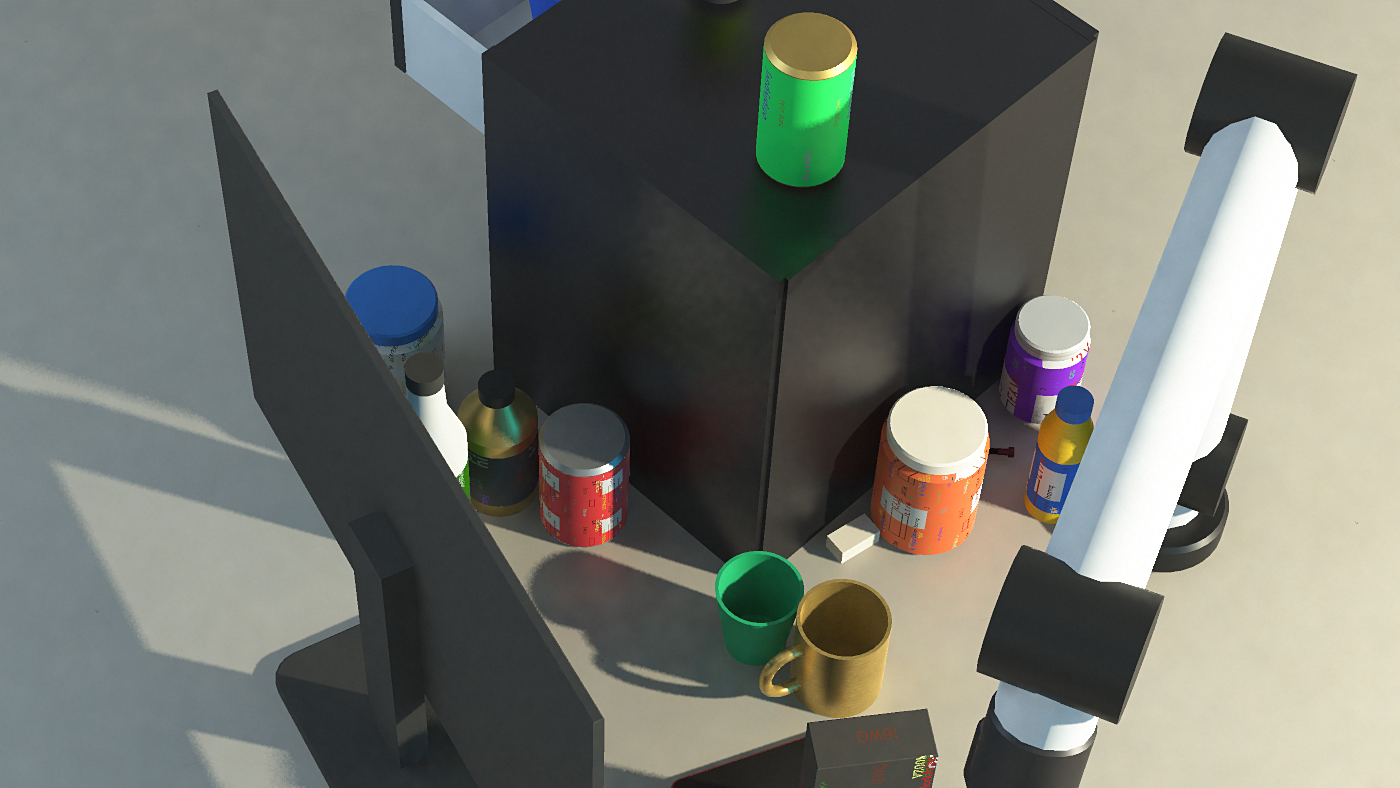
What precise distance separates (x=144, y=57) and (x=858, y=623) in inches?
36.02

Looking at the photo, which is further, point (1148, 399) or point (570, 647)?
point (570, 647)

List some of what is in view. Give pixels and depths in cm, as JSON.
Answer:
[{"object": "cup", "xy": [757, 605], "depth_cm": 227.6}, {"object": "bottle", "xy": [501, 445], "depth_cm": 225.9}]

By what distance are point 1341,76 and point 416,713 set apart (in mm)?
833

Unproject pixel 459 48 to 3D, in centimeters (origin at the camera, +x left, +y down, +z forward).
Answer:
(18.8, -27.1, 218.3)

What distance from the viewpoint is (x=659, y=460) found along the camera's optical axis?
2.296 m

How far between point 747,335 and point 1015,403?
1.350 ft

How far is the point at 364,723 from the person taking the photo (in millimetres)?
2202

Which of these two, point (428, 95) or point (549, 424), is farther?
point (428, 95)

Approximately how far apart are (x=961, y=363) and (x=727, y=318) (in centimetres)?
34.3

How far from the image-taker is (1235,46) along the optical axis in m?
1.887

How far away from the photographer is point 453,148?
2.584 m

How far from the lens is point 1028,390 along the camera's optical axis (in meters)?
2.377

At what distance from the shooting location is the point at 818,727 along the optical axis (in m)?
2.007

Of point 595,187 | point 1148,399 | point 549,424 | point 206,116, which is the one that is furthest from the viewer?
point 206,116

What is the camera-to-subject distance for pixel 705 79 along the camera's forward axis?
210.7 centimetres

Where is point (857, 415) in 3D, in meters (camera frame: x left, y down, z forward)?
(-0.127, 0.017, 2.246)

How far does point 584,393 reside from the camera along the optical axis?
2325 millimetres
